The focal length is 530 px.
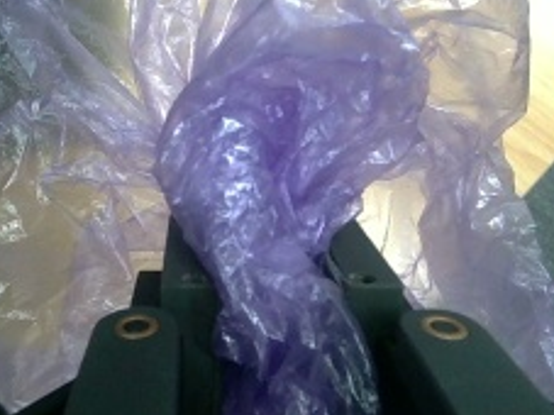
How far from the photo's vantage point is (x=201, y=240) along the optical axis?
0.084 m

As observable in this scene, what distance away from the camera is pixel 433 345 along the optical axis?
0.230 ft

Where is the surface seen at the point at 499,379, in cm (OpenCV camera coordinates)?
(2.5, 2.0, 6.5)

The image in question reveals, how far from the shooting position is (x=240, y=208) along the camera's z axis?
8.5 centimetres

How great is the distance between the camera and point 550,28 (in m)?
0.531

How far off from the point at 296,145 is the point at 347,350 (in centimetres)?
3.9

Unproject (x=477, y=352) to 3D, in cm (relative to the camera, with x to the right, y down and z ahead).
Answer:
(2.5, 1.8, 7.0)

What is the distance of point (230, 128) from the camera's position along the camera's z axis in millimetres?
92

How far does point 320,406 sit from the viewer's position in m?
0.071

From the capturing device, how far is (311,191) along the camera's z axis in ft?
0.320

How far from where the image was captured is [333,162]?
100 mm

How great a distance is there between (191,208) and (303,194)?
0.022 m

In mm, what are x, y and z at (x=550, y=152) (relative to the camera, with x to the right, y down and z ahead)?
(245, -50, 514)

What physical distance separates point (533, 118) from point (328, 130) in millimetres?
474

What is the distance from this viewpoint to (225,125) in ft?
0.302
